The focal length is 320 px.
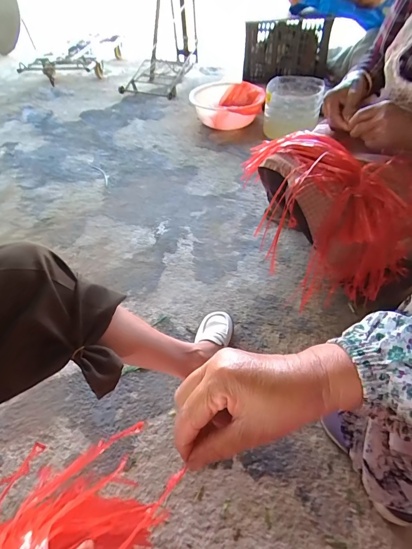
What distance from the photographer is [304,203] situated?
23.80 inches

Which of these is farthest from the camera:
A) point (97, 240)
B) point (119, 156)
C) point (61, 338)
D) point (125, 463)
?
point (119, 156)

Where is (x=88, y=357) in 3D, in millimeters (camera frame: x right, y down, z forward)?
(-181, 128, 488)

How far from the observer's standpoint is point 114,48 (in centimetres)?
227.1

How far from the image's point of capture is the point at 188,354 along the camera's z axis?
0.634m

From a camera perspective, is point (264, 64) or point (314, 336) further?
point (264, 64)

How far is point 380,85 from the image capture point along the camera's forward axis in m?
0.709

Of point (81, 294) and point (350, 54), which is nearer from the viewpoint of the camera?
point (81, 294)

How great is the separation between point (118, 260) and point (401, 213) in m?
0.743

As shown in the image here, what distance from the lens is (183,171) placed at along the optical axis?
1296mm

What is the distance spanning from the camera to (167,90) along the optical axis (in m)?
1.838

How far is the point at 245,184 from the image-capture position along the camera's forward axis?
1.197 m

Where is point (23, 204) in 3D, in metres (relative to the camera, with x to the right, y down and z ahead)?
(-0.681, -0.260, 1.181)

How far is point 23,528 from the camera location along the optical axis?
0.756 feet

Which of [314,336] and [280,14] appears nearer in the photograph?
[314,336]

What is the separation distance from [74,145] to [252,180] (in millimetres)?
876

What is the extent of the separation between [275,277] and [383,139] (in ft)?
1.443

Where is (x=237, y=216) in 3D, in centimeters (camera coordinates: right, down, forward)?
(11.0, -20.3, 109.9)

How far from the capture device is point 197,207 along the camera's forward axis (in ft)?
3.764

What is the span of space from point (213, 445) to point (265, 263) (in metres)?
0.746

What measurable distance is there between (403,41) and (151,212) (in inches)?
31.63

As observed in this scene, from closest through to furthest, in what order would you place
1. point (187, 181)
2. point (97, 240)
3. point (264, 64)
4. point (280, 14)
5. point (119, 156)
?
point (97, 240)
point (187, 181)
point (119, 156)
point (280, 14)
point (264, 64)

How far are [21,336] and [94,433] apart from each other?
1.030ft
